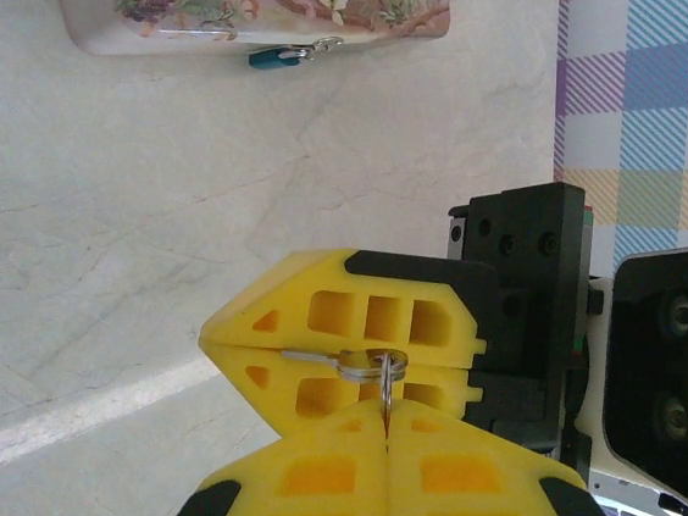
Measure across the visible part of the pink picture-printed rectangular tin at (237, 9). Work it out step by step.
Physical size: about 25.2 cm
Edges: (61, 9), (449, 9)
Size in the image = 449 - 61 = 388 px
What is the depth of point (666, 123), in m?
0.690
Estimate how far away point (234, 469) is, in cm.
6.7
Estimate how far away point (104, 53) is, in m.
0.268
